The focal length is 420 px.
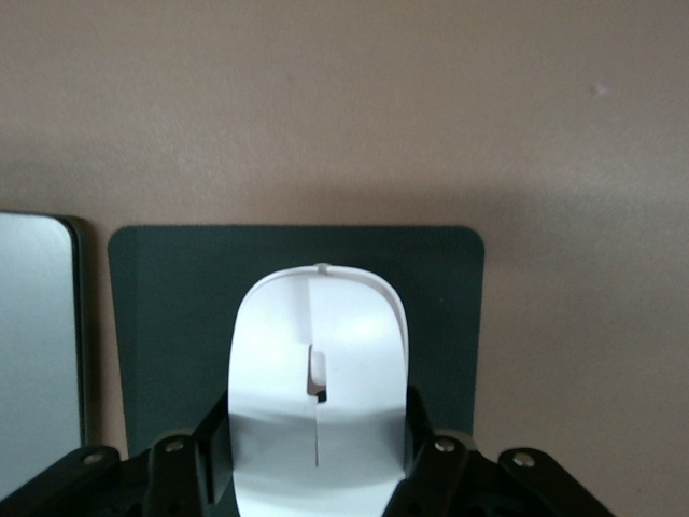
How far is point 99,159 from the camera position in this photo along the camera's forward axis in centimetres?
16.9

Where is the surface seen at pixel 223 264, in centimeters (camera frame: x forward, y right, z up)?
(17.8, -5.3, -0.1)

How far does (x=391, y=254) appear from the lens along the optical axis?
179mm

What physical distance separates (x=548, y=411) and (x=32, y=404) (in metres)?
0.229

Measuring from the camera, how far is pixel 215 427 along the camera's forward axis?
0.127 m

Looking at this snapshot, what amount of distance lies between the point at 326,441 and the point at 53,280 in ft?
0.422

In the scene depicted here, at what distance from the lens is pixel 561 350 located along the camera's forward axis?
0.622 feet

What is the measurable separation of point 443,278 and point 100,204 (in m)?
0.148

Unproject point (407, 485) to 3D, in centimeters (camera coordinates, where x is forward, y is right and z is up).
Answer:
(9.1, 1.3, -4.9)

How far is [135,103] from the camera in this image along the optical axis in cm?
16.6

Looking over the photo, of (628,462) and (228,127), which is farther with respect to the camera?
(628,462)

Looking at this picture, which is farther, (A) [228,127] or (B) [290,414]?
(A) [228,127]

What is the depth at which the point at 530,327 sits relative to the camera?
18.7 centimetres

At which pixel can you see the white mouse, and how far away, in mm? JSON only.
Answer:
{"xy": [320, 324], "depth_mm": 123}

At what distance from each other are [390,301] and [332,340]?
21mm

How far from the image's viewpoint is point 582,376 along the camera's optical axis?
192 millimetres

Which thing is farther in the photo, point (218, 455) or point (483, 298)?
point (483, 298)

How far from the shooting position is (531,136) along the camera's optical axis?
0.174 meters
